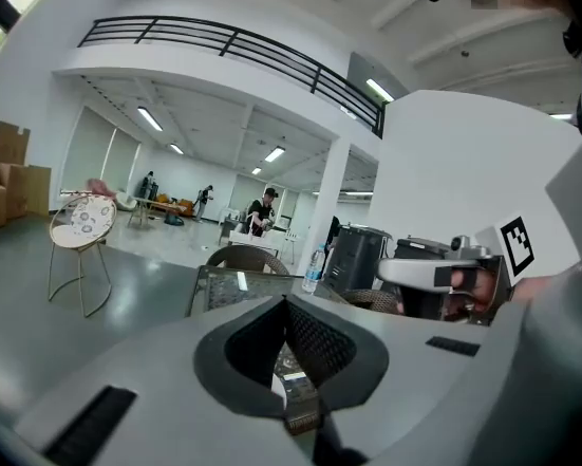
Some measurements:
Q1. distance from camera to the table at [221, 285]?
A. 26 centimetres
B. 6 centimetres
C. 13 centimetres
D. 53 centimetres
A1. D

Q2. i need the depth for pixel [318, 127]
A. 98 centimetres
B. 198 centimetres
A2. B

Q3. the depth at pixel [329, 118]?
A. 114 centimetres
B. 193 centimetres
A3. B

